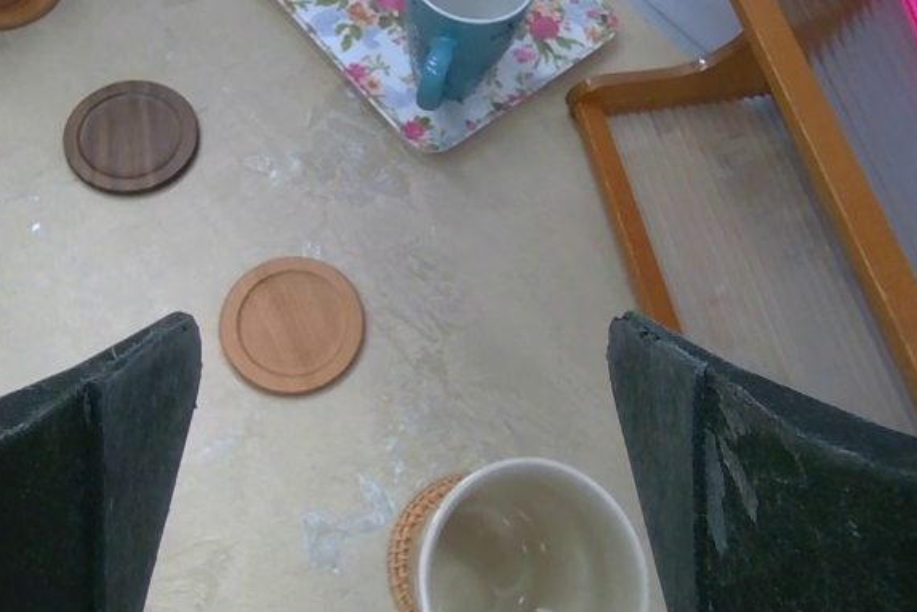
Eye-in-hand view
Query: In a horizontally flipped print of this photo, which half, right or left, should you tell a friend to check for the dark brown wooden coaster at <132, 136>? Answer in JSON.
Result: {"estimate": "right"}
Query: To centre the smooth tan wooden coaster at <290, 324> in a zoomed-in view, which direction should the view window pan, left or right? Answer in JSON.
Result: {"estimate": "left"}
